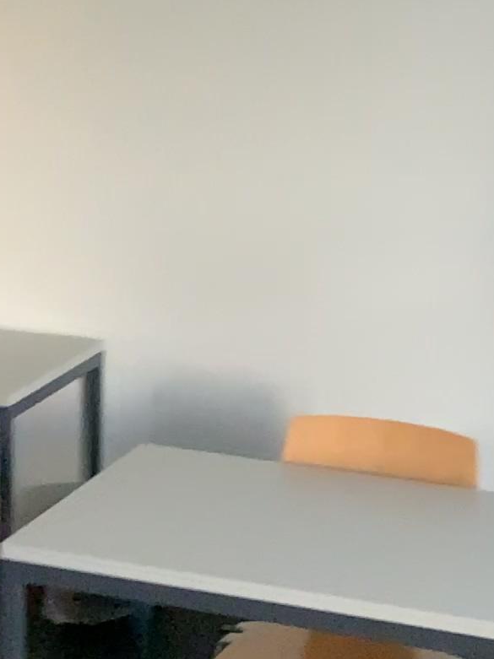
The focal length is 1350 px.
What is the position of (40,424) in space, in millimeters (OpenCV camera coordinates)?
(-569, 263, 3763)

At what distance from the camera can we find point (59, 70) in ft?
11.9

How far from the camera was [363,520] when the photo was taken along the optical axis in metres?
2.51

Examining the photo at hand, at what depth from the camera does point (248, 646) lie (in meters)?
2.54

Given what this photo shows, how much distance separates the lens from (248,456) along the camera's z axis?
3.66 meters

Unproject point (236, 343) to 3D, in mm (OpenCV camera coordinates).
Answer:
(-28, 35, 3646)

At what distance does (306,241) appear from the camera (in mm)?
3534

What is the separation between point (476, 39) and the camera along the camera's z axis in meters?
3.30

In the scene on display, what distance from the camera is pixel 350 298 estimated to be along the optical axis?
3534 mm

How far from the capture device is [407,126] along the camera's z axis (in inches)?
134

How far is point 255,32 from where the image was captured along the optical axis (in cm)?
345

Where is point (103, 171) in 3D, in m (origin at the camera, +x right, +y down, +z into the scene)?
(-0.38, -0.42, 3.65)
